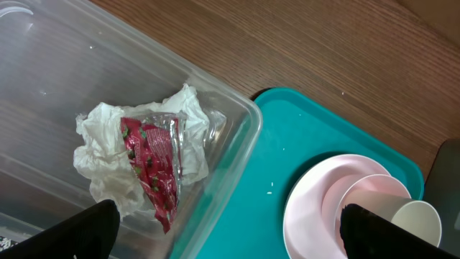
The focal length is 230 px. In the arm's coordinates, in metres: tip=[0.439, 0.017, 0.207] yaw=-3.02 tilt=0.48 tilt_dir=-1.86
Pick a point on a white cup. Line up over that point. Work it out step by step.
White cup: at (412, 214)
Where the gripper would land: (198, 155)
Gap right in the picture ≈ 0.232 m
Gap up in the picture ≈ -0.061 m
Picture right, in the arm's axes = (cos(yaw), sin(yaw)) = (cos(-3.02), sin(-3.02)) = (-0.993, -0.121)
Picture up, in the arm's axes = (-sin(yaw), cos(yaw)) = (0.121, -0.993)
Move = gap right × picture right + gap up × picture up = 0.232 × (-0.993, -0.121) + (-0.061) × (0.121, -0.993) = (-0.238, 0.033) m
New position = tip + move = (0.439, 0.017) + (-0.238, 0.033) = (0.201, 0.050) m
Length of the move = √((-0.238)² + 0.033²) = 0.240 m
Lined up before moving (within 0.02 m)? 0.240 ≥ 0.02, so no
